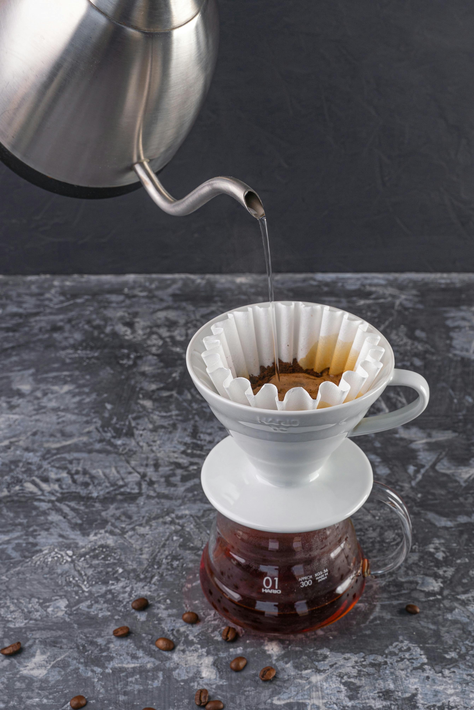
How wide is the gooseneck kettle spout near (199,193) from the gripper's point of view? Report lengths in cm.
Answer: Somewhere near 1.5 cm.
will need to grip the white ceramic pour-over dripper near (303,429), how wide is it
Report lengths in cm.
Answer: I'd estimate 10.7 cm.
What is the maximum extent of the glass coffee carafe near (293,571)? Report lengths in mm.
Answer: I make the glass coffee carafe near (293,571) about 124 mm.
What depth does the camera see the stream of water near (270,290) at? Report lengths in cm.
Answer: It's roughly 59.8 cm from the lens.
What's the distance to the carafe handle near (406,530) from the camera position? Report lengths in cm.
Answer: Roughly 60.0 cm from the viewpoint.
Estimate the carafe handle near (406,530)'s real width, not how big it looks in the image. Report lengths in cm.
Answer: I'd say 3.3 cm.
